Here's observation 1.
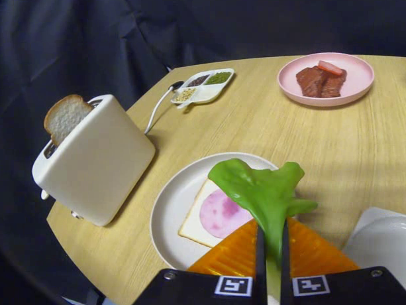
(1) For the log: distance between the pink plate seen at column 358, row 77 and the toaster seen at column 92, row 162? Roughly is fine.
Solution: 52 centimetres.
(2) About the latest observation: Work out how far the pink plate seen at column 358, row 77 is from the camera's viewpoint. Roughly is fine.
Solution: 32 centimetres.
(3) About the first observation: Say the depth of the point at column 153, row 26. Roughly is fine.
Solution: 87 centimetres.
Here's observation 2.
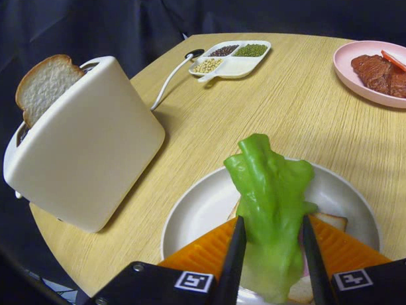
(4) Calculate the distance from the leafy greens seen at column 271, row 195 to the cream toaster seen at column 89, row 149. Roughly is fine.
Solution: 20 centimetres.
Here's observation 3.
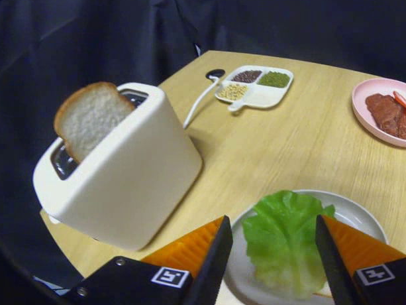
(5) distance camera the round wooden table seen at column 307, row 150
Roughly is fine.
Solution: 32 centimetres.
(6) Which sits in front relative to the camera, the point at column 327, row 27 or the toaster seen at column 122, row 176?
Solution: The toaster seen at column 122, row 176.
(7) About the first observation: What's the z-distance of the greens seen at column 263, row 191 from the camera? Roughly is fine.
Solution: 15 centimetres.
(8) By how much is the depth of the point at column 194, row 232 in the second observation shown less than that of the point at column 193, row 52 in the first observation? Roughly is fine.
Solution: 72 centimetres.
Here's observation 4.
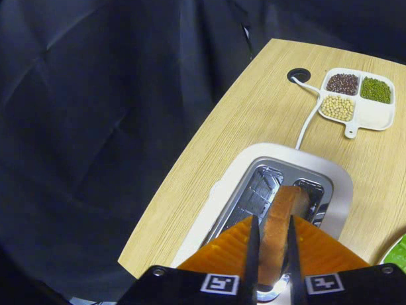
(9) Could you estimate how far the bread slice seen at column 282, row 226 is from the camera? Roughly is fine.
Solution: 12 centimetres.
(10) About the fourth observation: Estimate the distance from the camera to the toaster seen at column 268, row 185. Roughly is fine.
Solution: 21 centimetres.
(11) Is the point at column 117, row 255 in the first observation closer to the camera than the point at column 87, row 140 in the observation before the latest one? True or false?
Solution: False.
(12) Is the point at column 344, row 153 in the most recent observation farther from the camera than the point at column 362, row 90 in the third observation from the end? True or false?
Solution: True.
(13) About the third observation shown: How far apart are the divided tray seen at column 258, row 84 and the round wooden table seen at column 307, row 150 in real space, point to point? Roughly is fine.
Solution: 22 centimetres.
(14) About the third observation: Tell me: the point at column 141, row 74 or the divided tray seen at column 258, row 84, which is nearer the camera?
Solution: The divided tray seen at column 258, row 84.
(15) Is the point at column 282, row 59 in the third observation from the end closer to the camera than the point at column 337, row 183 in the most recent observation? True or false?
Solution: False.
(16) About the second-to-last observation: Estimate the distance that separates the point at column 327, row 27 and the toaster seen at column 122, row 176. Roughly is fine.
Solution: 65 centimetres.
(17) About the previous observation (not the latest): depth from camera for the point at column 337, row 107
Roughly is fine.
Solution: 35 centimetres.
